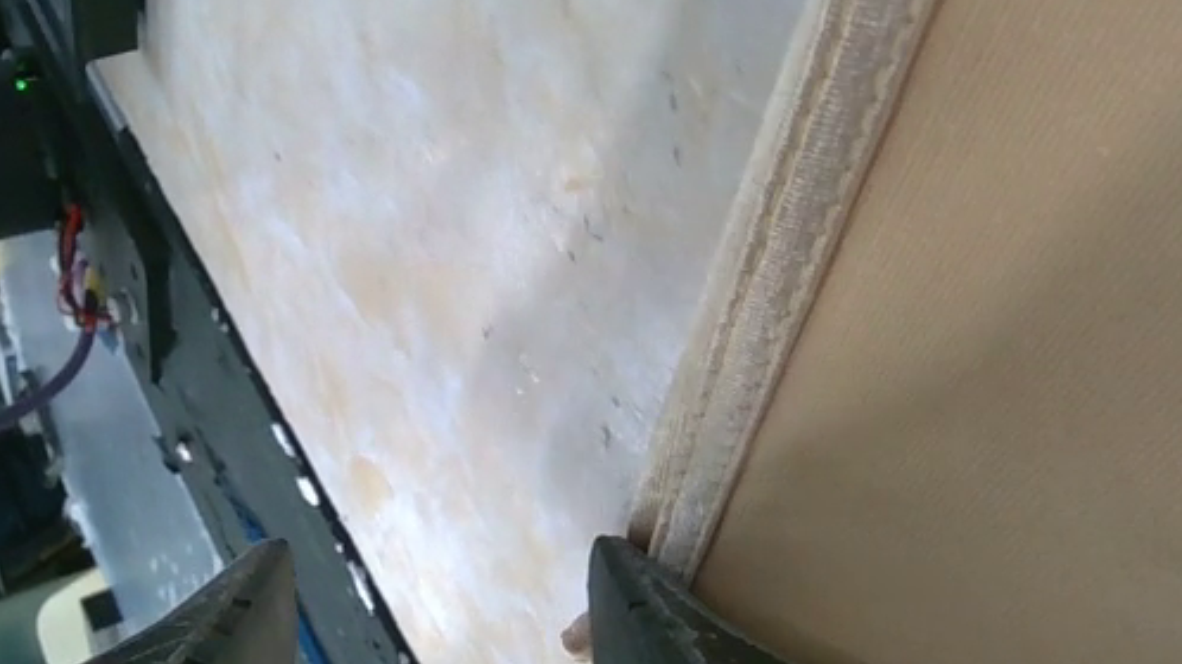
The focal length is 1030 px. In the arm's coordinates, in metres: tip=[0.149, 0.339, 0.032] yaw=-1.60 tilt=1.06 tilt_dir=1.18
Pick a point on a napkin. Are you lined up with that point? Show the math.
Napkin: at (1126, 318)
Going straight down, the gripper lands at: (570, 512)
Error right in the picture ≈ 0.067 m
Error up in the picture ≈ 0.062 m
Picture right, in the arm's axes = (cos(yaw), sin(yaw)) = (cos(-1.60), sin(-1.60)) = (-0.029, -1.000)
Picture up, in the arm's axes = (-sin(yaw), cos(yaw)) = (1.000, -0.029)
Move = error right × picture right + error up × picture up = 0.067 × (-0.029, -1.000) + 0.062 × (1.000, -0.029) = (0.060, -0.069) m
New position = tip + move = (0.149, 0.339) + (0.060, -0.069) = (0.209, 0.270) m
Distance to move = √(0.060² + (-0.069)²) = 0.091 m
Lined up (within 0.02 m)? 0.091 ≥ 0.02, so no
